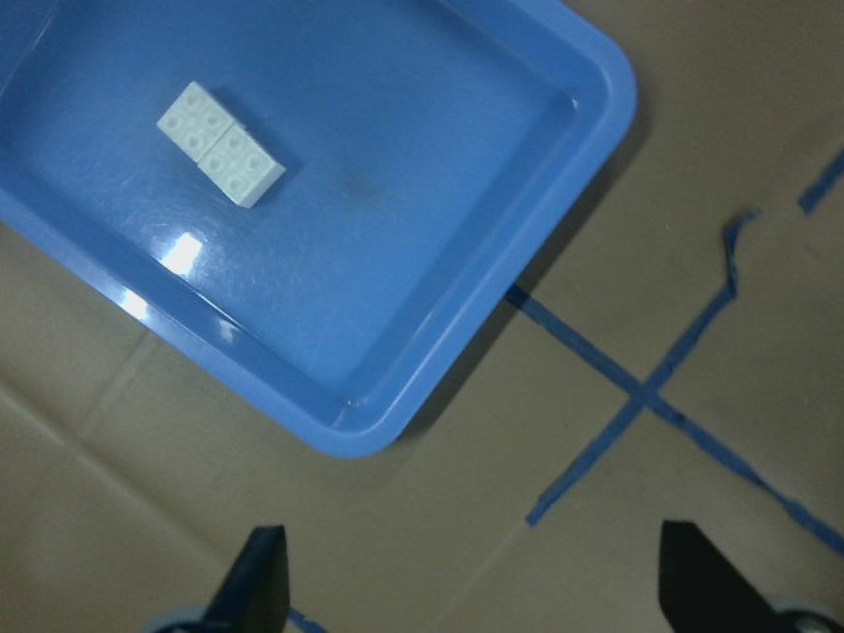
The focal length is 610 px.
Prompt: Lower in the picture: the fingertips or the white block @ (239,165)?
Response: the fingertips

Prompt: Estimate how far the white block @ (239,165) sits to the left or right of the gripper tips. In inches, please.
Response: left by 4.5 inches

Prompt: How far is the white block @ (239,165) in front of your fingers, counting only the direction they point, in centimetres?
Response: 19.0 centimetres

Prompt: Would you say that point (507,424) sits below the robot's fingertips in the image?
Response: no

